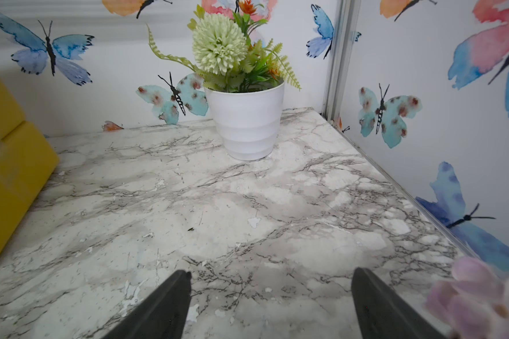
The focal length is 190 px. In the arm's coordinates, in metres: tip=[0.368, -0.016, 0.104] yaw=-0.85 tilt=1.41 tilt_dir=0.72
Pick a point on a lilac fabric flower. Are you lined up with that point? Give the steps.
Lilac fabric flower: at (491, 304)
Going straight down, the gripper lands: below the picture
Gap right in the picture ≈ 0.101 m
Gap up in the picture ≈ -0.009 m (as if seen from straight overhead; perspective puts the point's pixel above the landing spot)
Picture right, in the arm's axes = (cos(yaw), sin(yaw)) = (cos(-0.85), sin(-0.85)) = (0.660, -0.751)
Picture up, in the arm's axes = (-sin(yaw), cos(yaw)) = (0.751, 0.660)
Move = gap right * picture right + gap up * picture up = 0.101 * (0.660, -0.751) + (-0.009) * (0.751, 0.660) = (0.060, -0.082) m
Goal = tip + move = (0.368, -0.016) + (0.060, -0.082) = (0.428, -0.098) m
Distance to move = sqrt(0.060^2 + (-0.082)^2) = 0.102 m
Lined up (within 0.02 m)? 0.102 >= 0.02, so no
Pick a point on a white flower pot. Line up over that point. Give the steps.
White flower pot: at (246, 119)
Going straight down, the gripper lands: below the picture
Gap right in the picture ≈ -0.033 m
Gap up in the picture ≈ 0.220 m
Picture right, in the arm's axes = (cos(yaw), sin(yaw)) = (cos(-0.85), sin(-0.85)) = (0.660, -0.751)
Picture up, in the arm's axes = (-sin(yaw), cos(yaw)) = (0.751, 0.660)
Move = gap right * picture right + gap up * picture up = -0.033 * (0.660, -0.751) + 0.220 * (0.751, 0.660) = (0.143, 0.170) m
Goal = tip + move = (0.368, -0.016) + (0.143, 0.170) = (0.511, 0.154) m
Distance to move = sqrt(0.143^2 + 0.170^2) = 0.222 m
Lined up before the move (within 0.02 m)? 0.222 >= 0.02, so no
